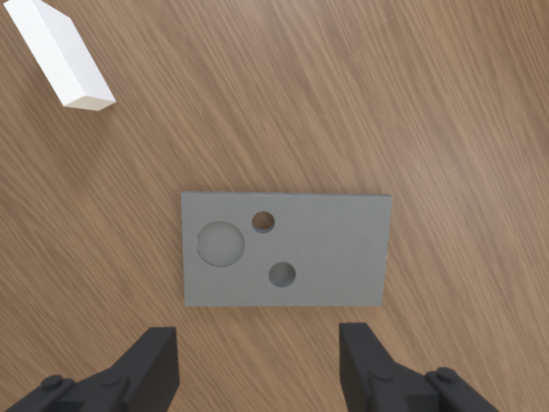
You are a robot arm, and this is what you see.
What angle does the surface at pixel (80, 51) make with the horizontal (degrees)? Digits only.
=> 90
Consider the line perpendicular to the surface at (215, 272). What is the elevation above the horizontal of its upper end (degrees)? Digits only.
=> 90
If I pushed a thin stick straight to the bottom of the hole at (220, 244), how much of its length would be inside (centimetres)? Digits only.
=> 0.4
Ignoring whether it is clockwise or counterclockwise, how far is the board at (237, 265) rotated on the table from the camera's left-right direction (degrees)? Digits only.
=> 1
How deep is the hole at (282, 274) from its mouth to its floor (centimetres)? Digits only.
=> 1.2
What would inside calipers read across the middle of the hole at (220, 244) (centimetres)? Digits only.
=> 5.0
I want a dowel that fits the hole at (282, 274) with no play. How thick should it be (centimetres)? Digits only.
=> 2.9
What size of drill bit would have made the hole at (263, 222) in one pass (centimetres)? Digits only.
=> 2.4
